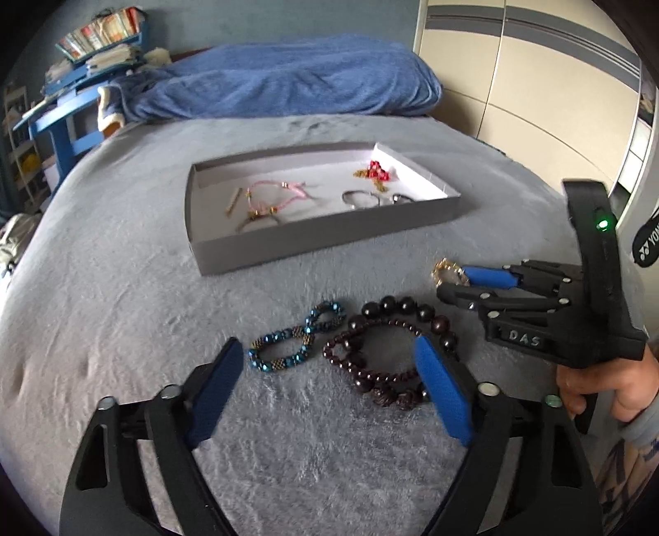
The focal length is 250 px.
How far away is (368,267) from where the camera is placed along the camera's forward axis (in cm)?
21.6

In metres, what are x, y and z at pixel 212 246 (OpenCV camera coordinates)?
(-0.086, -0.019, 0.171)

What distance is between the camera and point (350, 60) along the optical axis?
2.512 feet

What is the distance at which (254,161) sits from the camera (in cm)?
31.7

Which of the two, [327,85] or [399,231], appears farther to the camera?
[327,85]

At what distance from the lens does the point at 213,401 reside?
73mm

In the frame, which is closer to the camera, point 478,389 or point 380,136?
point 478,389

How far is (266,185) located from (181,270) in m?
0.164

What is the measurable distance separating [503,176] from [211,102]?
3.075ft

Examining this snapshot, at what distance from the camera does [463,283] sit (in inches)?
8.14

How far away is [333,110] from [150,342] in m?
0.927

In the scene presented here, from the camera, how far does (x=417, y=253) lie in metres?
0.237

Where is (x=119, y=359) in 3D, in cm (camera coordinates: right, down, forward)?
(-15.1, 6.3, 12.8)

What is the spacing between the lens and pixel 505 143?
1050 millimetres

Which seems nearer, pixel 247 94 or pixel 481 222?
pixel 481 222

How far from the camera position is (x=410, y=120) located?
0.840 m

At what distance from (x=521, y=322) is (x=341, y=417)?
0.391 feet

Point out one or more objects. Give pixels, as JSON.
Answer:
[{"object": "dark bead bracelets", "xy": [387, 351]}, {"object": "blue beaded bracelet", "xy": [297, 338]}]
